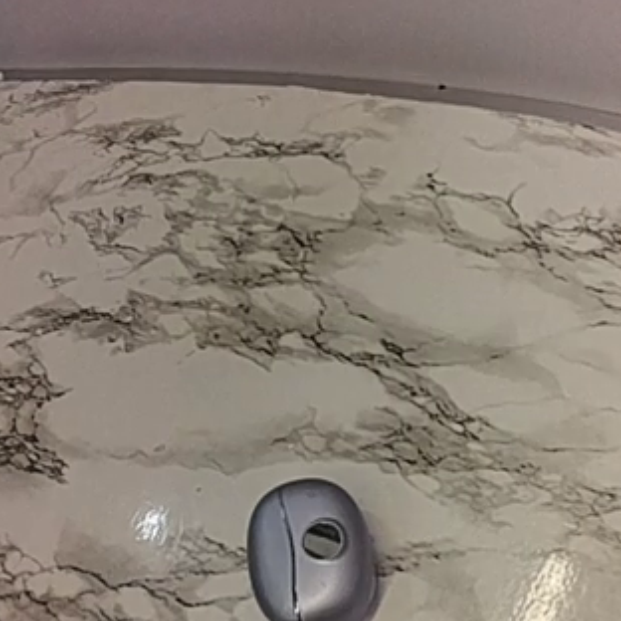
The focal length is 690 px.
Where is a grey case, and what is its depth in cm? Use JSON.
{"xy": [313, 566], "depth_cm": 24.2}
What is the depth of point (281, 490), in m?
0.266
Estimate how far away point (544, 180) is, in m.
0.371
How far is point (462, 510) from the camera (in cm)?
27.0
